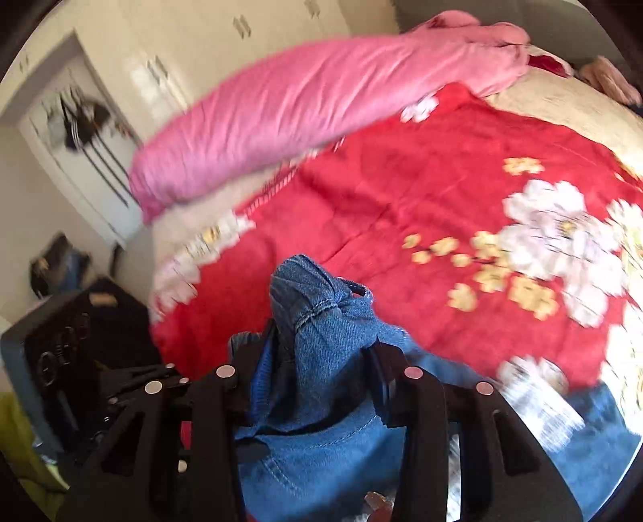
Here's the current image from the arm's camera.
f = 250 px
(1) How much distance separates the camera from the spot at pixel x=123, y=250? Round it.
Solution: 86 inches
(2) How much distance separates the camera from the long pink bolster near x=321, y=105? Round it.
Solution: 15 inches
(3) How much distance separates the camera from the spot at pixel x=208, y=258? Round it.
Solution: 12 inches
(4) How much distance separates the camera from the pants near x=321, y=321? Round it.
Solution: 4 inches
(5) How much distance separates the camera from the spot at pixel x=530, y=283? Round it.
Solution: 6 inches
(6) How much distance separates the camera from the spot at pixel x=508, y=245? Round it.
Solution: 7 inches
